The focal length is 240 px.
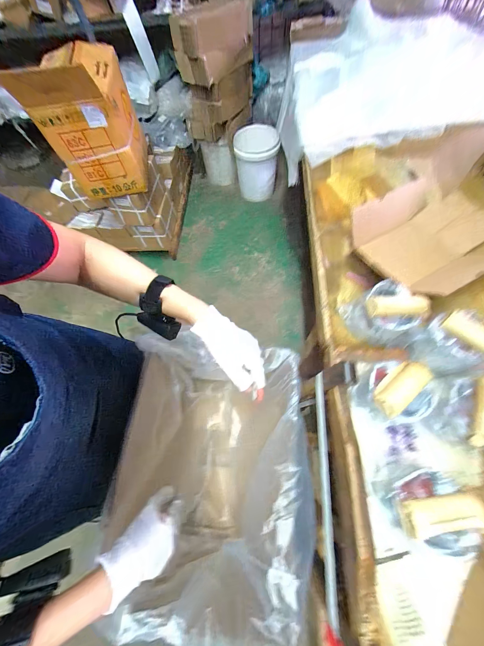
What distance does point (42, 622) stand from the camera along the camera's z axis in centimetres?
26.6

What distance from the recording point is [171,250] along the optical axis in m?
1.537

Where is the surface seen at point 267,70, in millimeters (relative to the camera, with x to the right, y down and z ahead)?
(149, -1475, 1395)

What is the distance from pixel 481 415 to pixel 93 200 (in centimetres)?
179.3

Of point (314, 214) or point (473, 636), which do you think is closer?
point (473, 636)

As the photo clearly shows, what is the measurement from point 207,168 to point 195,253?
2.236ft

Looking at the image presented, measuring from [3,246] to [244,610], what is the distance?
2.086 feet

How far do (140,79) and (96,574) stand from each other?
2.321m

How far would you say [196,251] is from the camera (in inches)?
65.01

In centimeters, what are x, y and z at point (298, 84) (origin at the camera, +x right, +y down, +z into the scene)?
(23.9, -101.3, 101.5)

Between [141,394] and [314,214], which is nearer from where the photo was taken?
[141,394]

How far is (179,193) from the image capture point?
1.714 metres

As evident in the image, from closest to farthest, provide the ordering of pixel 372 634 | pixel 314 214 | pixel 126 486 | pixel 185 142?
pixel 372 634 < pixel 126 486 < pixel 314 214 < pixel 185 142

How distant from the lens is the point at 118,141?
955 mm

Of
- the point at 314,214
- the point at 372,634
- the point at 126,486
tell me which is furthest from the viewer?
the point at 314,214

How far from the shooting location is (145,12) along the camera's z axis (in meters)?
1.377

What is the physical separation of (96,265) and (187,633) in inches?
22.57

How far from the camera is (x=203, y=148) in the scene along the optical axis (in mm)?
1591

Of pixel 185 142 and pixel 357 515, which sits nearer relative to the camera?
pixel 357 515

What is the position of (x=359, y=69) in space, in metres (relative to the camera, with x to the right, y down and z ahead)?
(0.479, -1.035, 0.974)

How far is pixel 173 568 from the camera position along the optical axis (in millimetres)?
493

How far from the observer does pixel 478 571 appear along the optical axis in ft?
1.050

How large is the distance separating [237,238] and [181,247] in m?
0.406
